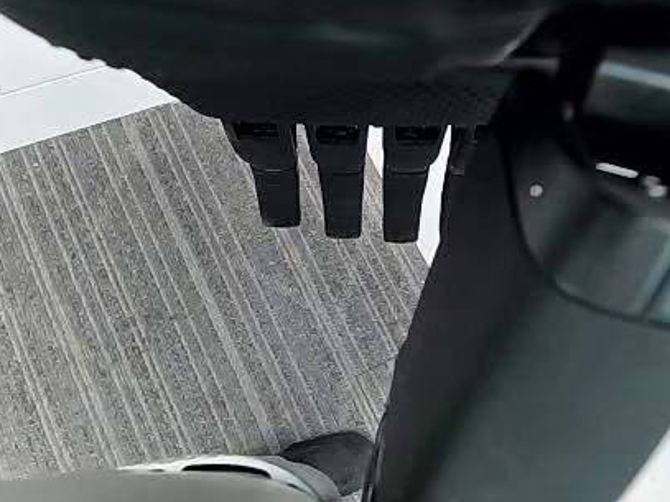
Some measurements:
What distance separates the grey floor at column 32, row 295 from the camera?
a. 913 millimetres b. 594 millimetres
b.
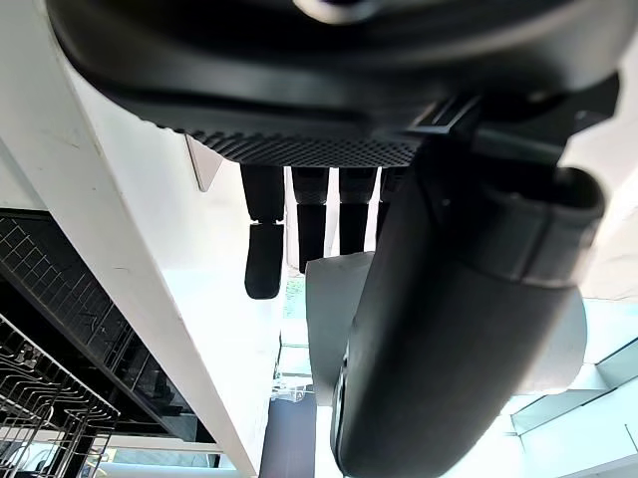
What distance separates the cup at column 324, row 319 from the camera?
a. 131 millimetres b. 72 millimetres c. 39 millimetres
a.
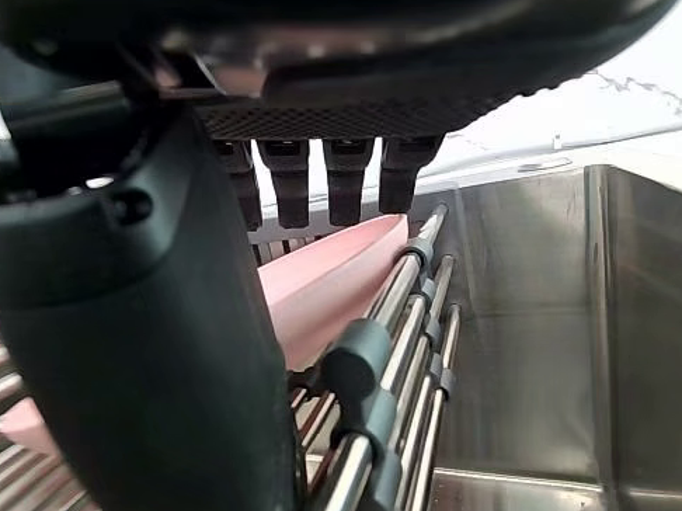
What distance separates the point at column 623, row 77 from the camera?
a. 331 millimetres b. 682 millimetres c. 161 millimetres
a.
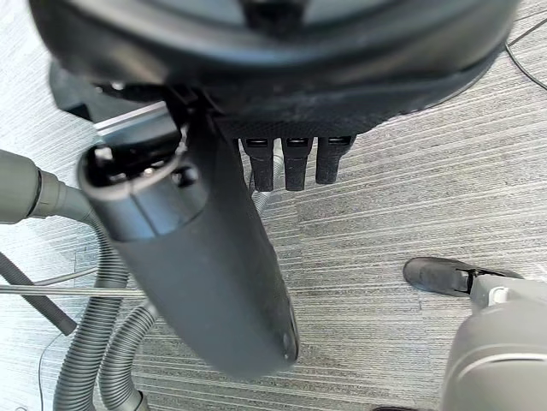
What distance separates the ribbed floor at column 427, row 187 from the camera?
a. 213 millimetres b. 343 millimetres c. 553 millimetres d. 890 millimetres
c.
